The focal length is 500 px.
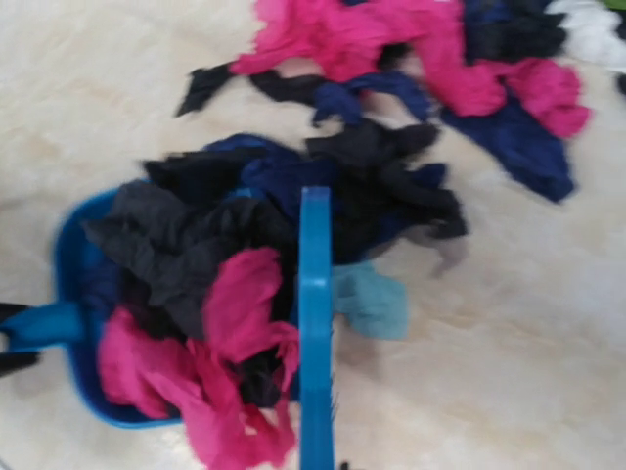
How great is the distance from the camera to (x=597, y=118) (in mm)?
268

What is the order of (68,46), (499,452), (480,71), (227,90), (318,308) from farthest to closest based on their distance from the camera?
(68,46)
(227,90)
(480,71)
(499,452)
(318,308)

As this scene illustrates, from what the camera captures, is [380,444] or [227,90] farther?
[227,90]

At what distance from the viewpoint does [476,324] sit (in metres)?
0.252

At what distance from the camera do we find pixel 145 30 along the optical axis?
32.8 cm

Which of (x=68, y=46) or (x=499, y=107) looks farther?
(x=68, y=46)

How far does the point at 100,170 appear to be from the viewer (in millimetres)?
306

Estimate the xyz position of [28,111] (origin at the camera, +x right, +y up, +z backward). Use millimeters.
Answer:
(-202, 90, -327)

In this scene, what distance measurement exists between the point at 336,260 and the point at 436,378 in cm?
8.0

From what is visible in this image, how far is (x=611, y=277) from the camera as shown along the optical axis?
0.247m

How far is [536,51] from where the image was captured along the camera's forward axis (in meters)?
0.259

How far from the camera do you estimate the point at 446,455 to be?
23.9 cm

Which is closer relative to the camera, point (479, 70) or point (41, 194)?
point (479, 70)

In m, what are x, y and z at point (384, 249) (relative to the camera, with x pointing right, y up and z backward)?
(0.042, -0.007, -0.269)

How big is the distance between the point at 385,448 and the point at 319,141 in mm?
165

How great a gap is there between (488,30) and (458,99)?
41mm

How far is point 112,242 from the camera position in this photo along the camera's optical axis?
20.7 cm

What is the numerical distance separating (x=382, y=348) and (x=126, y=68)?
0.248 m

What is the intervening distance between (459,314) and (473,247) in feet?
0.123

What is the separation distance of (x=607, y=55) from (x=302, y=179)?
20.0 cm

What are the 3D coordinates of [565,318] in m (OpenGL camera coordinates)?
(0.137, -0.044, -0.246)

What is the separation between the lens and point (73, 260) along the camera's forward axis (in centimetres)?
23.9

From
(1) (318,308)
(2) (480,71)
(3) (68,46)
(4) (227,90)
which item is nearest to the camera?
(1) (318,308)
